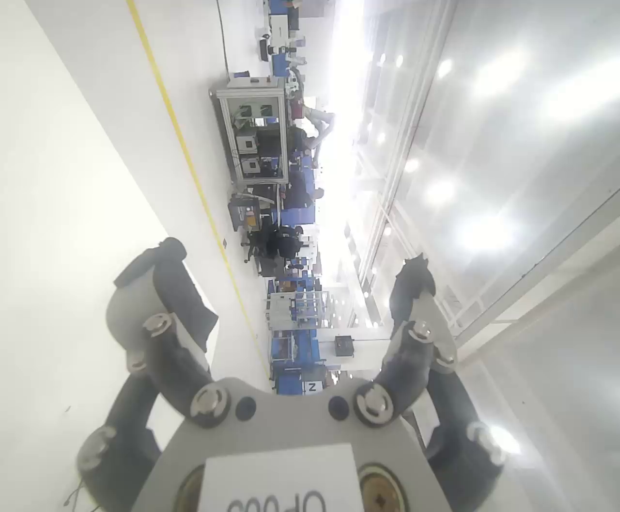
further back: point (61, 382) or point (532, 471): point (532, 471)
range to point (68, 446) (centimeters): 31
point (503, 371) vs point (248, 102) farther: point (503, 371)
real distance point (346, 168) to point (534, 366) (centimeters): 484
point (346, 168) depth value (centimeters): 520
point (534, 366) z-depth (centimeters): 320
